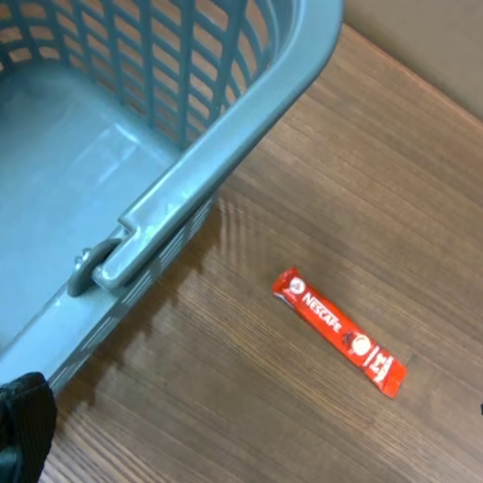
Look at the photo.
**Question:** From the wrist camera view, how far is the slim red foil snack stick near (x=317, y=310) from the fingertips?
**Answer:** 32.9cm.

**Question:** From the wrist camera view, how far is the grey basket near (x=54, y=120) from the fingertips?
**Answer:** 39.8cm.

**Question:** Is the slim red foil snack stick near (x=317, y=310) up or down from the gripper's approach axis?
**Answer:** Down.

